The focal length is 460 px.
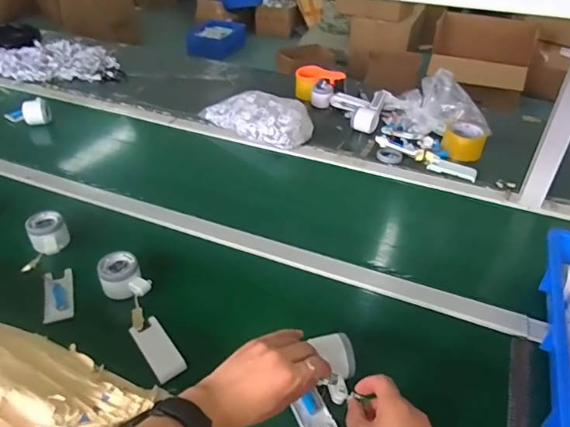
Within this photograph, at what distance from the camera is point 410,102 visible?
4.070ft

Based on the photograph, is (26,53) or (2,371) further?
(26,53)

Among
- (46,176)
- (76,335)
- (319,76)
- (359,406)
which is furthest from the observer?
(319,76)

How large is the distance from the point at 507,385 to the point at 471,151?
655mm

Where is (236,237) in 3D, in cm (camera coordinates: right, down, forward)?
(-8.9, 4.4, 83.9)

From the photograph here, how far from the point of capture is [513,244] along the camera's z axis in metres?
1.019

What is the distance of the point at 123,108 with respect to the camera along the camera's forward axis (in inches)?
53.04

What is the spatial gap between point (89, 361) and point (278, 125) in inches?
28.76

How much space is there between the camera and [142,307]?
2.305 feet

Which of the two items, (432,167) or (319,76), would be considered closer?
(432,167)

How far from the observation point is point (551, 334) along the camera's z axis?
606 millimetres

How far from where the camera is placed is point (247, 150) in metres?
1.184

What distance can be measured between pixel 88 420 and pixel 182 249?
36.1 centimetres

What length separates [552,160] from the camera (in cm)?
88.5

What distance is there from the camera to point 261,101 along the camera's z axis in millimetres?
1203

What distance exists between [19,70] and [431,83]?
129.9 cm

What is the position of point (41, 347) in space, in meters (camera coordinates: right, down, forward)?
(-0.254, 0.140, 0.484)

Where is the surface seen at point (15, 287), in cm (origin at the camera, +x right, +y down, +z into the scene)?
(-43.2, 11.8, 74.3)

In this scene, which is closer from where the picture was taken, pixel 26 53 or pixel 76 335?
pixel 76 335

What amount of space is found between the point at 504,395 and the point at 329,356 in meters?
0.237

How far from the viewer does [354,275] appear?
2.655 ft

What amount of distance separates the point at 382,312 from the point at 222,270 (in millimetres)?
272

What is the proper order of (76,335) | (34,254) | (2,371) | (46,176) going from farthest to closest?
(46,176) → (34,254) → (76,335) → (2,371)
